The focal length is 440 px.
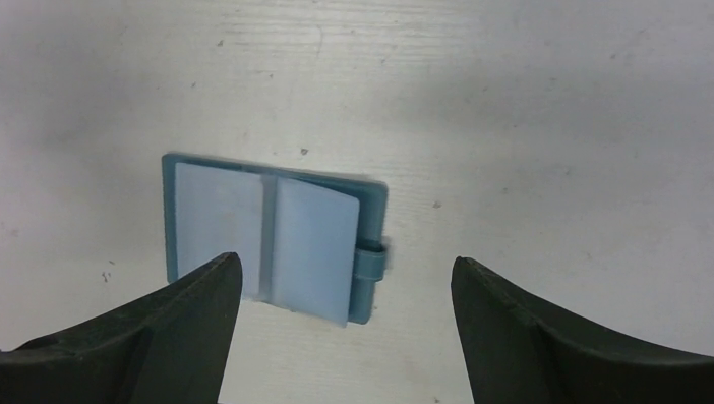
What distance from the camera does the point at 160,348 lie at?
86 mm

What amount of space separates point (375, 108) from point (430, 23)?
5.8 centimetres

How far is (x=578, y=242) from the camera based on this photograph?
0.926ft

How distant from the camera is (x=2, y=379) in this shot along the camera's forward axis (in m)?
0.047

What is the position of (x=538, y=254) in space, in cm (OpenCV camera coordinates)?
(11.9, 3.5, 28.9)

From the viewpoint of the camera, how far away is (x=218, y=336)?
0.122 metres

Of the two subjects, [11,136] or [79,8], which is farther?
[11,136]

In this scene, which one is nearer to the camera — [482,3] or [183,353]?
[183,353]

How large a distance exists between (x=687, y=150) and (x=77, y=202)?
415 millimetres

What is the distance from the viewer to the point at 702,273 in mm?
275

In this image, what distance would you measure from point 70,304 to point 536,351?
40.1 centimetres

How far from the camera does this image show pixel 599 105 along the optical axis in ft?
0.843

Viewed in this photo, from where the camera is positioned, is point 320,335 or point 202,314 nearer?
point 202,314

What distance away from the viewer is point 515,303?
9.8 cm

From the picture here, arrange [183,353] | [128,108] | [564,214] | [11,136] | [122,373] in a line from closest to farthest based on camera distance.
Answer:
[122,373] → [183,353] → [564,214] → [128,108] → [11,136]

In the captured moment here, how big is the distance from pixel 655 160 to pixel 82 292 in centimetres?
42.8

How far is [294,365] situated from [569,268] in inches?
8.48

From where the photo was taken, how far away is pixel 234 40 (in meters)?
0.280

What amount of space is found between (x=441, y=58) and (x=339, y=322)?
0.606 feet

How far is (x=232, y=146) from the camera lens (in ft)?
0.988

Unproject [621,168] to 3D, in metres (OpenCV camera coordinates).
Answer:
(0.159, -0.020, 0.265)

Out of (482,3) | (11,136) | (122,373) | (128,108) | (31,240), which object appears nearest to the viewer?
(122,373)

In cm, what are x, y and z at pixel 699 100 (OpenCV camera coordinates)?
(19.2, -5.7, 24.8)
